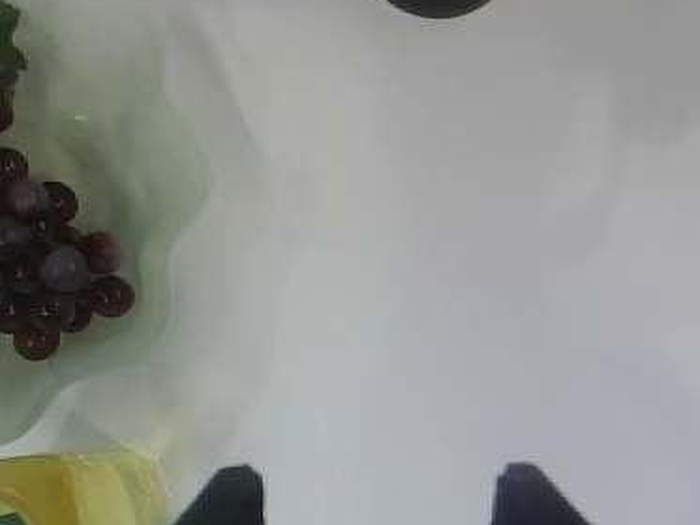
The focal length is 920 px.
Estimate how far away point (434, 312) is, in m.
0.443
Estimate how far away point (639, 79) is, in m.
0.464
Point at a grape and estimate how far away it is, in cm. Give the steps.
Location: (62, 270)
Endpoints: (40, 269), (87, 269)
Apparent span = 87 - 40 = 47 px
Real span ≈ 1.8 cm
Depth = focal length × real span / apparent span = 920 × 1.8 / 47 = 35.2 cm
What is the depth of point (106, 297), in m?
0.396
